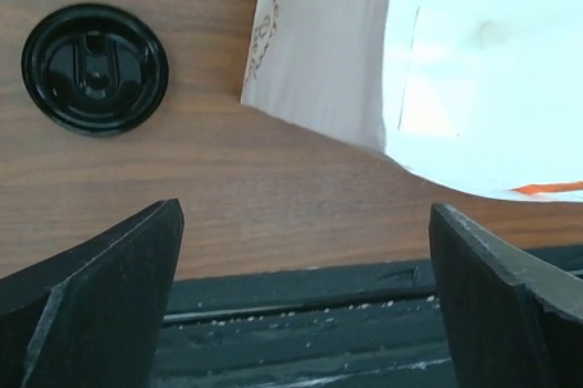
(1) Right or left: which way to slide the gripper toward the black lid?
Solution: left
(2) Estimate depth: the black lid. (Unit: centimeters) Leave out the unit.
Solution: 34.2
